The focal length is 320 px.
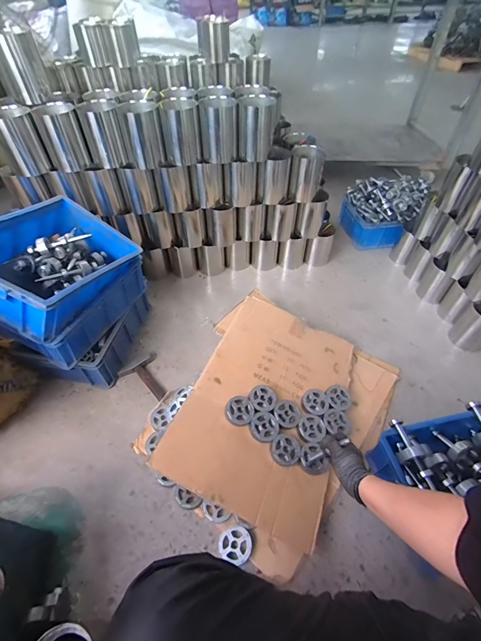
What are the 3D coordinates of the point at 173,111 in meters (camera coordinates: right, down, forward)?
(-0.207, -0.647, 0.977)

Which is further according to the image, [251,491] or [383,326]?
[383,326]

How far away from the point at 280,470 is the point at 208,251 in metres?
0.905

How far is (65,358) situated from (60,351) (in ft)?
0.137

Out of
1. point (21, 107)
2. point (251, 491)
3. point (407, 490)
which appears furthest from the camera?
point (21, 107)

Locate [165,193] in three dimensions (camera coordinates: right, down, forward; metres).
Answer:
(-0.276, -0.462, 1.155)

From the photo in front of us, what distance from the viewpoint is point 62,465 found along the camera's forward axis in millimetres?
898

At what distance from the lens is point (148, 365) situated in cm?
110.0

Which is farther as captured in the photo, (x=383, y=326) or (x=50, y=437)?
(x=383, y=326)

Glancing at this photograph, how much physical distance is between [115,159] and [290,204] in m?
0.648

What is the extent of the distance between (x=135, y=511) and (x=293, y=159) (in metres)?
1.203

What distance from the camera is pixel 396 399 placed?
102.8 cm

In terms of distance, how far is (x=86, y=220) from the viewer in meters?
1.011

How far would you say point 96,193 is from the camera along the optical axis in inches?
44.54

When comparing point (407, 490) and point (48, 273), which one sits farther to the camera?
point (48, 273)

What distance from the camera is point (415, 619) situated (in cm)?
40.1

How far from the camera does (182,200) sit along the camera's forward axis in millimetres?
1188

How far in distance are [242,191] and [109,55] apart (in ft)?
2.000

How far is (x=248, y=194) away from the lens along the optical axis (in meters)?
1.212

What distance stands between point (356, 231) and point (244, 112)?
0.846 meters

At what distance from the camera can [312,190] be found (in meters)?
1.248

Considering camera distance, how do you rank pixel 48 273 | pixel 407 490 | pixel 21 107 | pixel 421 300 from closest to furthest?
pixel 407 490 → pixel 48 273 → pixel 21 107 → pixel 421 300

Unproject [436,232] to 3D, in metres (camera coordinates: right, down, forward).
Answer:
(0.804, -0.362, 1.299)
